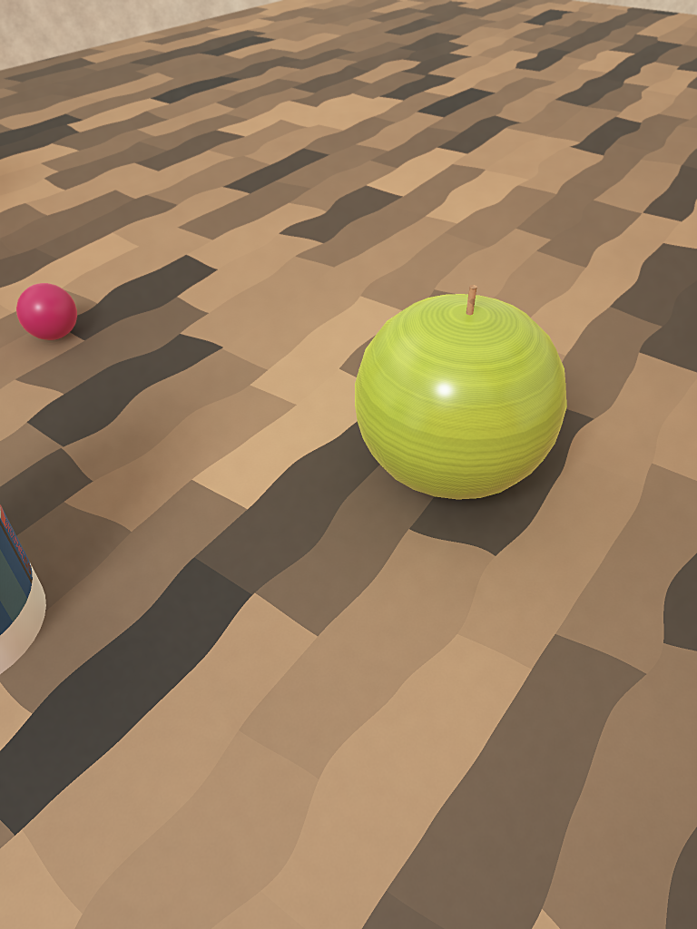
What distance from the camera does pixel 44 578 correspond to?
246mm

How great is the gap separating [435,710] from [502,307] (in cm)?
13.9

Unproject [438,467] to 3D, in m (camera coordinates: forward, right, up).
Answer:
(0.236, 0.031, -0.001)

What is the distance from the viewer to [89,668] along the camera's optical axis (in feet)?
0.721

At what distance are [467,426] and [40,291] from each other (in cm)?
23.5

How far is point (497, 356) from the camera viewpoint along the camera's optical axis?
0.226 m

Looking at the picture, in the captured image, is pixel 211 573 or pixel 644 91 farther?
pixel 644 91

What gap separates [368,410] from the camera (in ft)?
0.804

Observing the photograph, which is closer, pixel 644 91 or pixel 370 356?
pixel 370 356

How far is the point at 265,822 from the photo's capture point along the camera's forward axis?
0.610 feet

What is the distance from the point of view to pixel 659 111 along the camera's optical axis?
633mm

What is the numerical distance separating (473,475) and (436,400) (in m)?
0.031

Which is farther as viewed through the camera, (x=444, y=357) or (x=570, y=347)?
(x=570, y=347)

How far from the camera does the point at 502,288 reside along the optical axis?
1.300 feet

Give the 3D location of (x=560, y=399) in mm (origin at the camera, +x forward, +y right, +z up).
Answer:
(239, 74, 23)

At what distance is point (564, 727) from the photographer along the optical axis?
205mm

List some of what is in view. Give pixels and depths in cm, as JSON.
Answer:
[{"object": "ball", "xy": [46, 311], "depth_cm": 33.8}]
